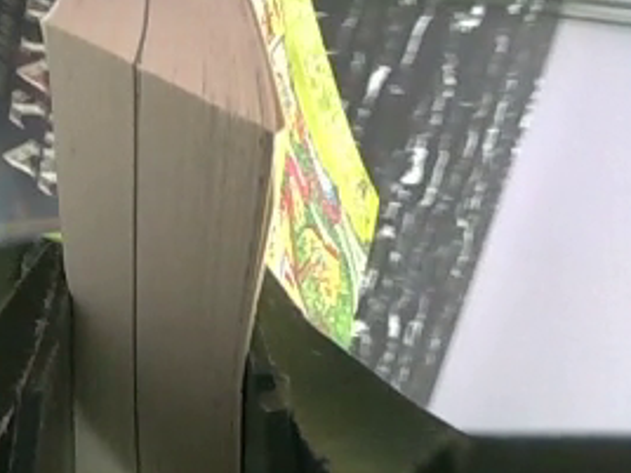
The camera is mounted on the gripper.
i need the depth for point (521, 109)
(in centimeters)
99.9 centimeters
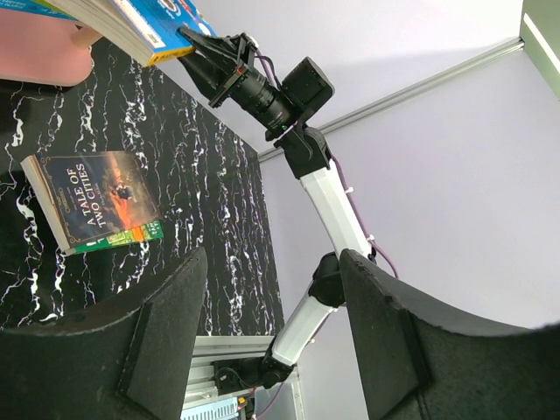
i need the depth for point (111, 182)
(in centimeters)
59.9 centimeters
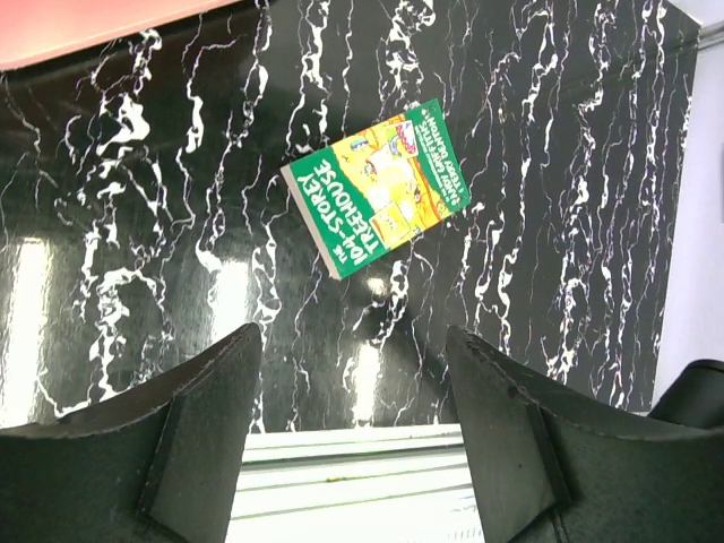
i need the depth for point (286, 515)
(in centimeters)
48.2 centimeters
